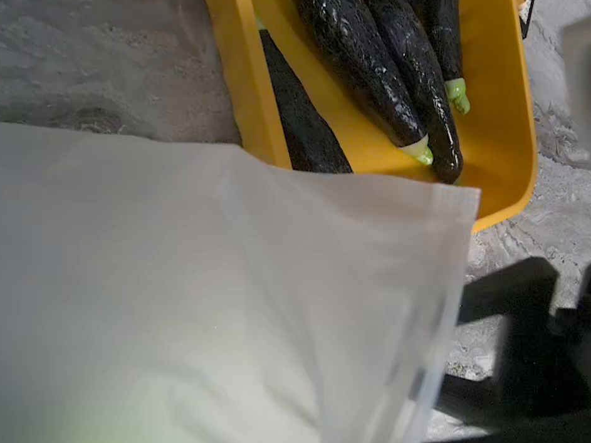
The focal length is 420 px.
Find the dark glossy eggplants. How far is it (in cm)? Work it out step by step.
Location: (367, 55)
Opposite edges: (332, 71), (384, 44)
Size in the image = √((384 - 332)² + (71 - 44)²) = 59 px
Real size ≈ 3.9 cm
Distance = focal length × real size / size in the image = 420 × 3.9 / 59 = 27.8 cm
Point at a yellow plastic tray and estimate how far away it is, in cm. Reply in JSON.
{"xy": [497, 88], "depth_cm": 35.4}
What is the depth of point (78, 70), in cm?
21.2
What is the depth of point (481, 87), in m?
0.36
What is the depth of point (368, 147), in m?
0.33
